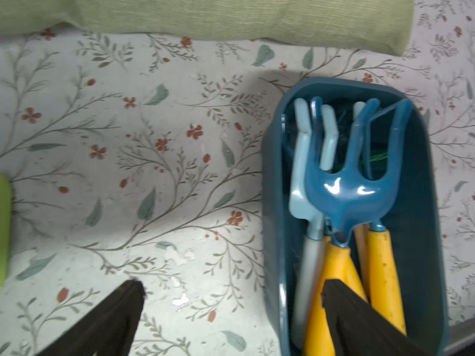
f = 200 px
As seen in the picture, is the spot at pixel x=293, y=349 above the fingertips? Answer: No.
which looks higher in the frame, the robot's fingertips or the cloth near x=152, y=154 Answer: The cloth near x=152, y=154.
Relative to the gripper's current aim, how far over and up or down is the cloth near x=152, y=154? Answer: 8.3 centimetres left and 1.8 centimetres up.
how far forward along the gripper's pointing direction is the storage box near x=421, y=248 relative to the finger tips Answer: 8.7 centimetres.
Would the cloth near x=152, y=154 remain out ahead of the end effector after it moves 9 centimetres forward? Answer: Yes.
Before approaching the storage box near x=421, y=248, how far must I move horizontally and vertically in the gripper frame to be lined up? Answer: 18.5 centimetres right and 6.2 centimetres down.
